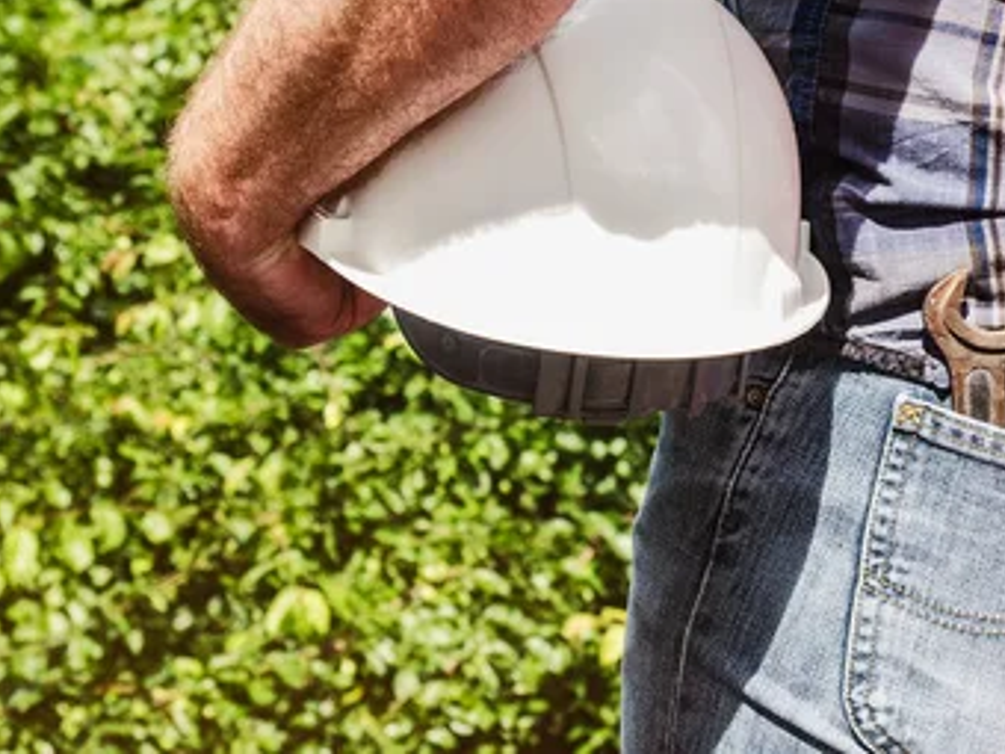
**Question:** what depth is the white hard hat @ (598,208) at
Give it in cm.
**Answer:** ~133cm

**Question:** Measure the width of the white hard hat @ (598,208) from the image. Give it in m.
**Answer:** ~0.21m

